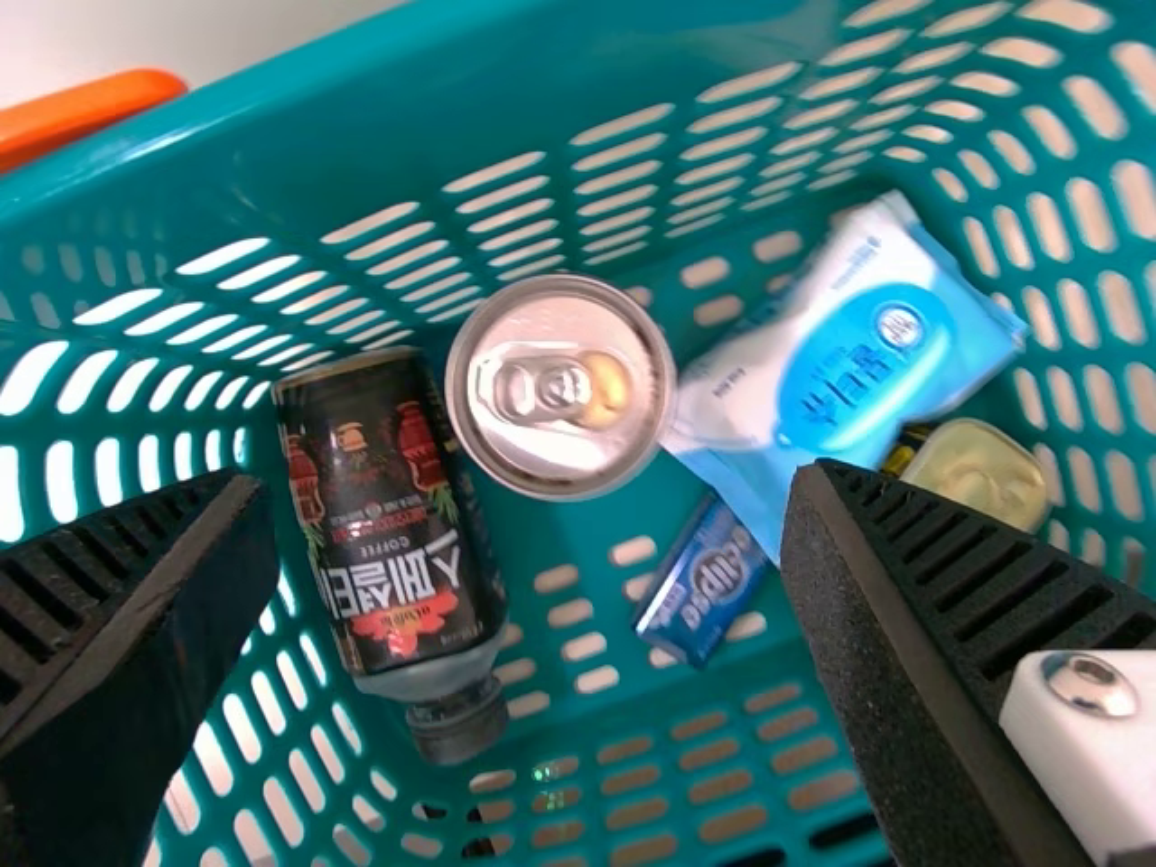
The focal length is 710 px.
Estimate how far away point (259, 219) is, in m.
0.151
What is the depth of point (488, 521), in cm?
32.6
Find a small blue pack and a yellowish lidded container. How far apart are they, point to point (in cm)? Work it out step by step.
Small blue pack: at (703, 582), depth: about 30.9 cm
Yellowish lidded container: at (976, 474), depth: about 28.1 cm
Gap across the image: about 11.6 cm
Depth gap = 30.9 - 28.1 = 2.8 cm
Total distance = sqrt(gap across the image^2 + depth gap^2) = sqrt(11.6^2 + 2.8^2) = 11.9 cm
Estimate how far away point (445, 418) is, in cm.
28.2
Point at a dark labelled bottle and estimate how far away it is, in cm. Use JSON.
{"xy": [401, 524], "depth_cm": 25.8}
